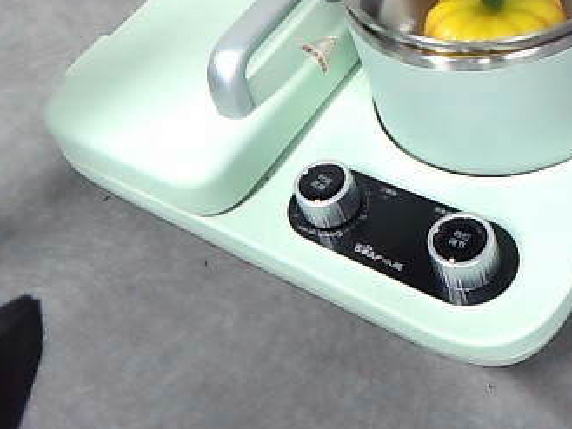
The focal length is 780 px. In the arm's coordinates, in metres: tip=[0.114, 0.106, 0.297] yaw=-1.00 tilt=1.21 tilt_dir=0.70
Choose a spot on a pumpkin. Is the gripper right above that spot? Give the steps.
Pumpkin: at (492, 7)
Spot straight below the gripper: below the picture
Offset right in the picture: about 0.041 m
Offset up in the picture: about 0.295 m
Picture right, in the arm's axes = (cos(yaw), sin(yaw)) = (cos(-1.00), sin(-1.00)) = (0.540, -0.841)
Picture up, in the arm's axes = (-sin(yaw), cos(yaw)) = (0.841, 0.540)
Move = offset right * picture right + offset up * picture up = 0.041 * (0.540, -0.841) + 0.295 * (0.841, 0.540) = (0.270, 0.125) m
New position = tip + move = (0.114, 0.106) + (0.270, 0.125) = (0.384, 0.231) m
Distance to move = sqrt(0.270^2 + 0.125^2) = 0.298 m
Lined up (within 0.02 m)? 0.298 >= 0.02, so no
